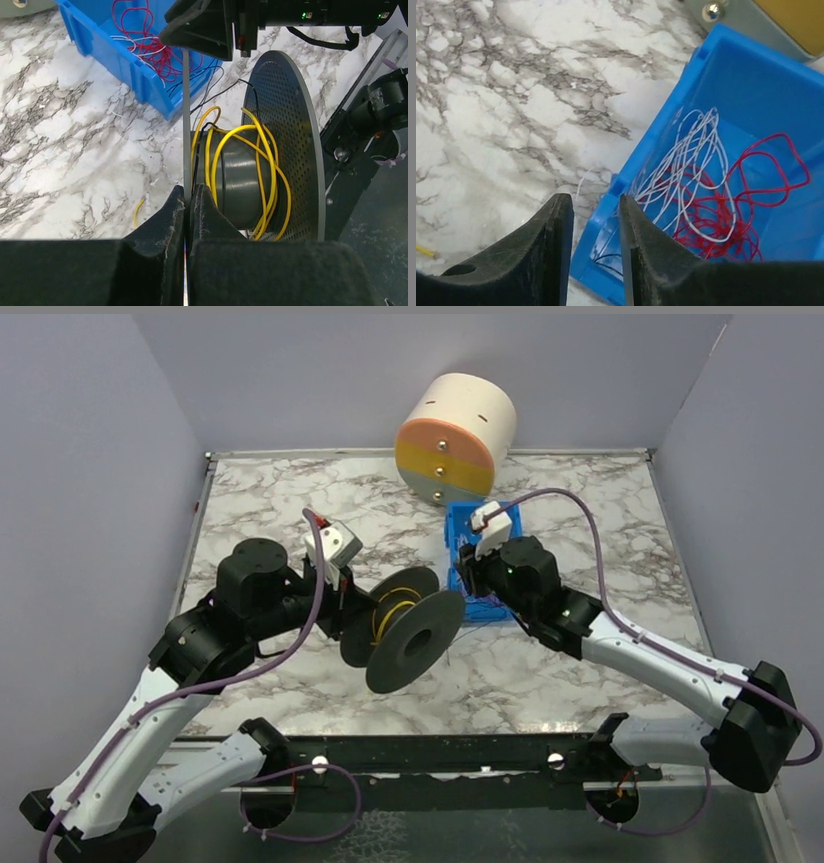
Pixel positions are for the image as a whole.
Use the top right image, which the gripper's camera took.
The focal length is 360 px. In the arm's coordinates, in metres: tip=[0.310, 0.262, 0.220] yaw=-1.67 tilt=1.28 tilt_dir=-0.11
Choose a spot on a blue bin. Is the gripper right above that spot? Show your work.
Blue bin: at (822, 114)
Where the gripper would land: (596, 245)
Error right in the image ≈ 0.197 m
Error up in the image ≈ 0.113 m
Image right, in the arm's axes = (cos(yaw), sin(yaw)) = (cos(-1.67), sin(-1.67)) = (-0.099, -0.995)
Image up, in the arm's axes = (-sin(yaw), cos(yaw)) = (0.995, -0.099)
Move = error right · image right + error up · image up = 0.197 · (-0.099, -0.995) + 0.113 · (0.995, -0.099) = (0.093, -0.207) m
Goal = tip + move = (0.310, 0.262) + (0.093, -0.207) = (0.403, 0.055) m
Distance to move = √(0.093² + (-0.207)²) = 0.227 m
Lined up (within 0.02 m)? 0.227 ≥ 0.02, so no
